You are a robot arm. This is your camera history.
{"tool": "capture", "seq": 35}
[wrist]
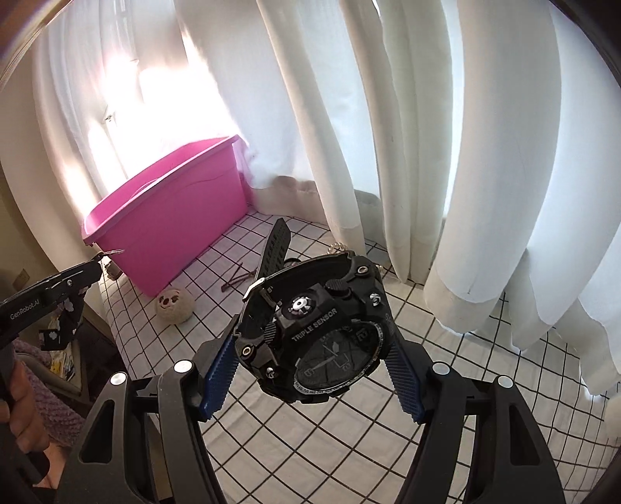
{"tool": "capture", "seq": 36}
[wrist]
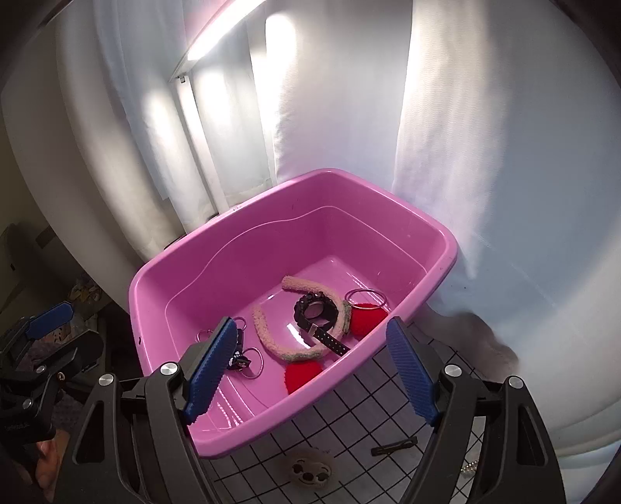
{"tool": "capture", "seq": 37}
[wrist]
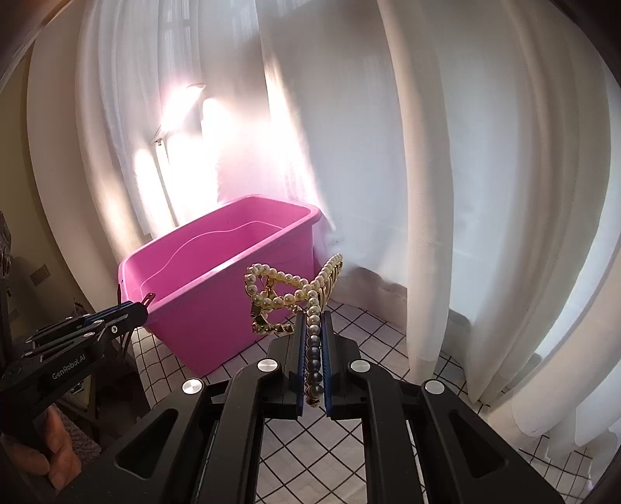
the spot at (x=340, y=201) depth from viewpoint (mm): 360
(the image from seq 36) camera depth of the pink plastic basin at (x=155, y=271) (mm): 268
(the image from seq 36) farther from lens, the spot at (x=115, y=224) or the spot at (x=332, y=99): spot at (x=115, y=224)
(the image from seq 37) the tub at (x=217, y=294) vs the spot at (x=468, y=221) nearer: spot at (x=468, y=221)
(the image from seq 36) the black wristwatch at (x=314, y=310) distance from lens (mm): 369
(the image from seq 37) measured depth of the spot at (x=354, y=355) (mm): 86
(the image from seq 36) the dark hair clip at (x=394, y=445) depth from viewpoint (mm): 251
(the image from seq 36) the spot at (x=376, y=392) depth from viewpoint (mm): 311
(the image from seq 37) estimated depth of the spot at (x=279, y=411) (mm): 64
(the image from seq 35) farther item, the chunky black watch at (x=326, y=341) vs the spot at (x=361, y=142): spot at (x=361, y=142)
